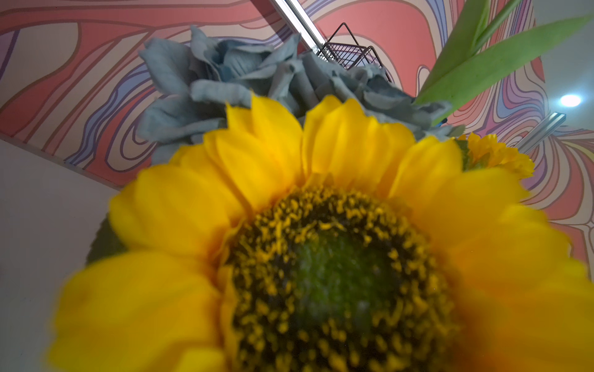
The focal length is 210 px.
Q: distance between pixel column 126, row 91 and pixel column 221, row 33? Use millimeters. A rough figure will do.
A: about 197 mm
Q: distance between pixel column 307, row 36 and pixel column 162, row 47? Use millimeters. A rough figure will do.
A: about 365 mm
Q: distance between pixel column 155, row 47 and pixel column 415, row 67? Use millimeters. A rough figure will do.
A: about 612 mm
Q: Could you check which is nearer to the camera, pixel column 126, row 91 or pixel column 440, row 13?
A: pixel column 126, row 91
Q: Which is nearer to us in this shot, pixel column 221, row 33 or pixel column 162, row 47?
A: pixel column 162, row 47
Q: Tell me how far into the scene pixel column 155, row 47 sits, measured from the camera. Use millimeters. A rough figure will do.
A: about 83 mm
